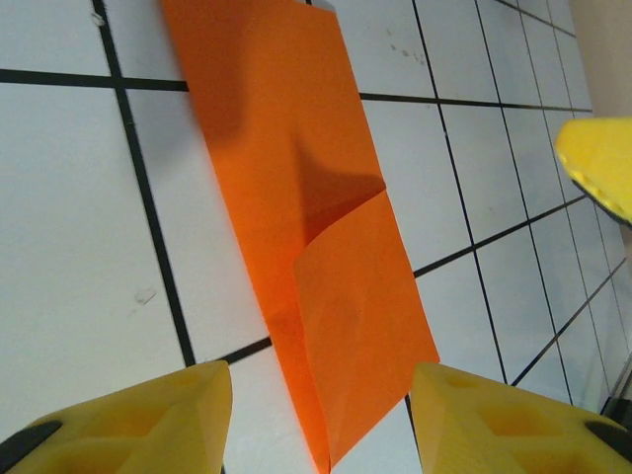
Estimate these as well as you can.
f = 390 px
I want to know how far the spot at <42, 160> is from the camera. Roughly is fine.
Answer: 0.11 m.
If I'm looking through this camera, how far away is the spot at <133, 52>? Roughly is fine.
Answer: 0.13 m.
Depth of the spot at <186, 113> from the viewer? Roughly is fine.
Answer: 0.14 m.
